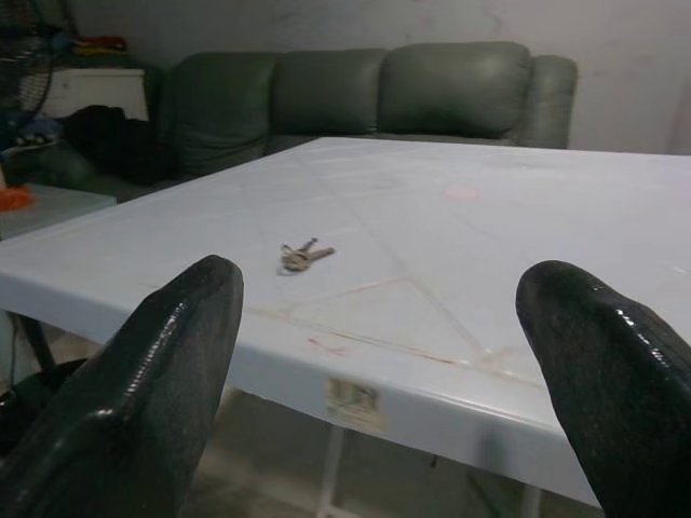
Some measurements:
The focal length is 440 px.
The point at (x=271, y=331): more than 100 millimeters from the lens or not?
yes
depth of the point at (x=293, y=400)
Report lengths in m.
Its depth is about 0.253 meters.
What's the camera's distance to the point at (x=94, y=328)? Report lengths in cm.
Its depth is about 31.7 centimeters.
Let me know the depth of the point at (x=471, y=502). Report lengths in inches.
Estimated at 37.4 inches.
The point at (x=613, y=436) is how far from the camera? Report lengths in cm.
Roughly 6.9 centimeters from the viewpoint.
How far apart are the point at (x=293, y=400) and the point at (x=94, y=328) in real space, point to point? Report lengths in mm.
The distance is about 167 millimeters.
